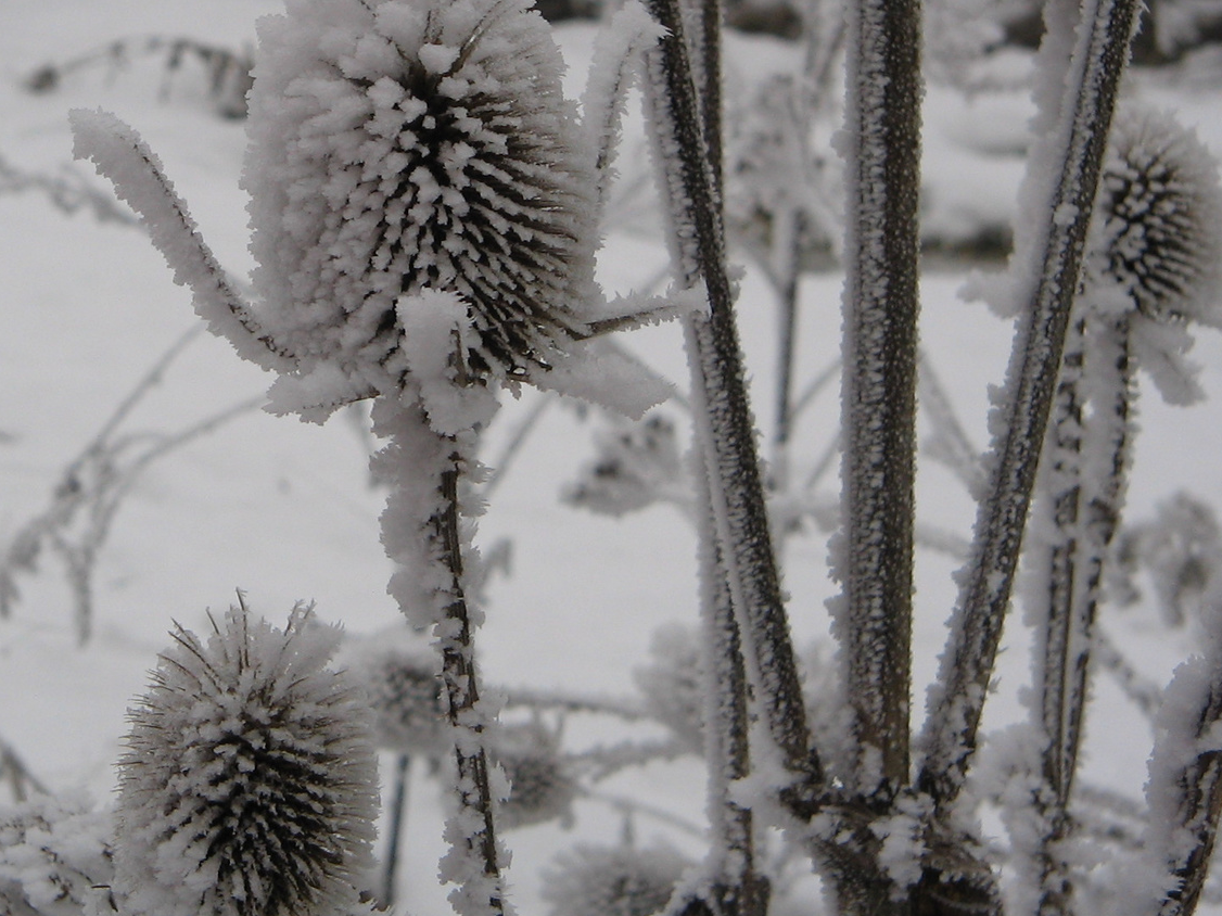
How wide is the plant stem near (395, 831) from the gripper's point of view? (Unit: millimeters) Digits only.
5
